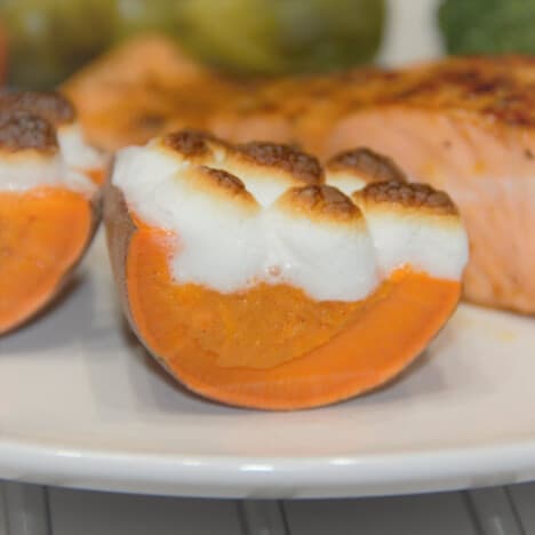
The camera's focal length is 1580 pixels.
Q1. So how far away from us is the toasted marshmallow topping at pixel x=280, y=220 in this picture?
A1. 24.7 centimetres

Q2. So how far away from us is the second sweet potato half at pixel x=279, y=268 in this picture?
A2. 24.8 centimetres

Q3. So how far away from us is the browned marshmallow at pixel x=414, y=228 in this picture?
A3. 25.1 centimetres

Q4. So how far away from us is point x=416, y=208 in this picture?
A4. 25.1 centimetres

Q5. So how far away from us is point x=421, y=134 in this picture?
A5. 29.6 centimetres

